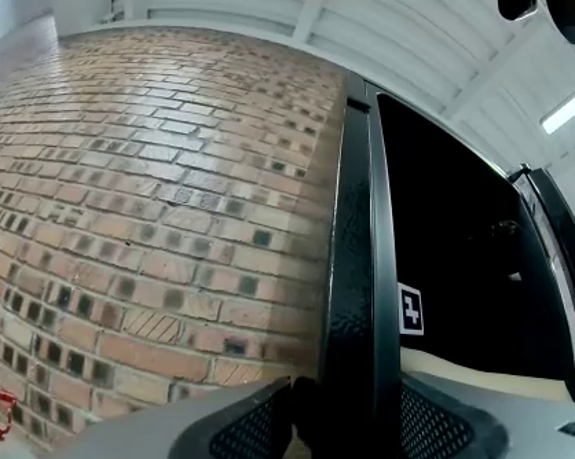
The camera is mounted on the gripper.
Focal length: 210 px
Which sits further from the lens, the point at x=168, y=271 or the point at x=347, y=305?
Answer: the point at x=168, y=271
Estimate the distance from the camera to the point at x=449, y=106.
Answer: 143.5 cm
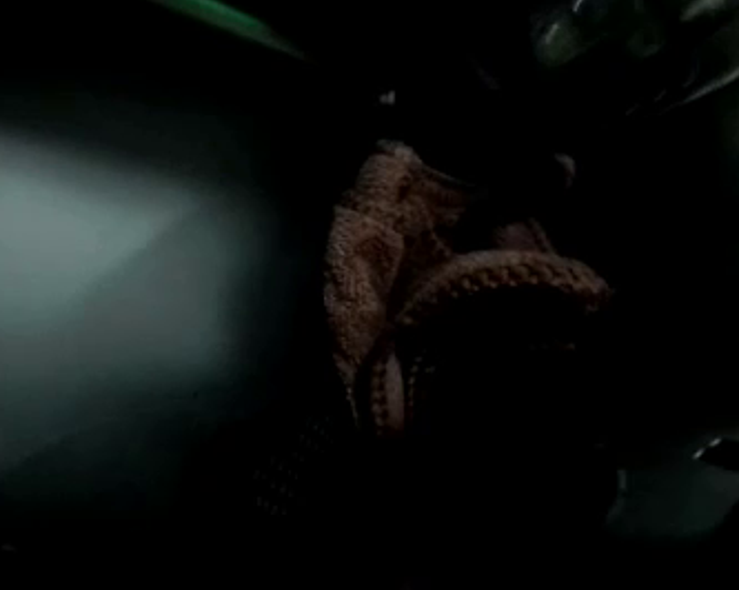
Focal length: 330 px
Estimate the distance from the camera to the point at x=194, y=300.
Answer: 10.5 cm
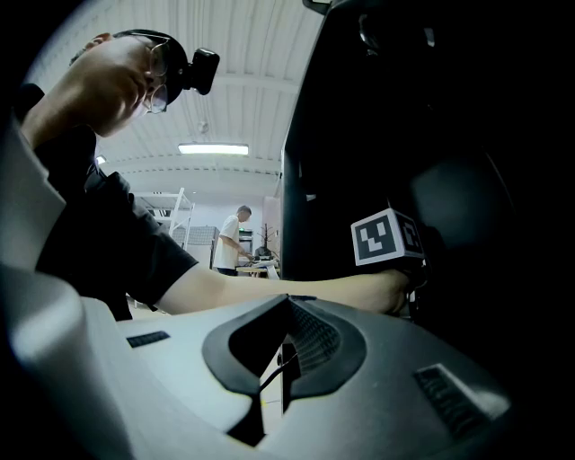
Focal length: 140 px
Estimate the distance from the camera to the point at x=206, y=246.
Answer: 290.7 cm
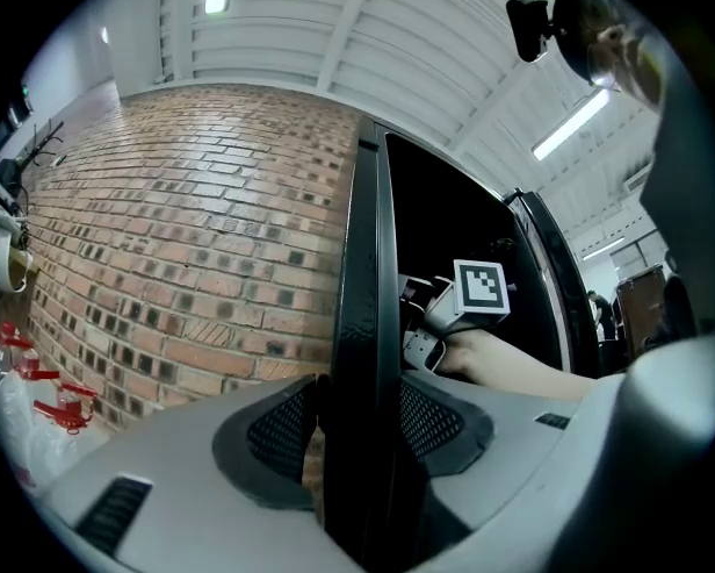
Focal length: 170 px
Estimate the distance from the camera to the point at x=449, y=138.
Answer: 138.5 cm
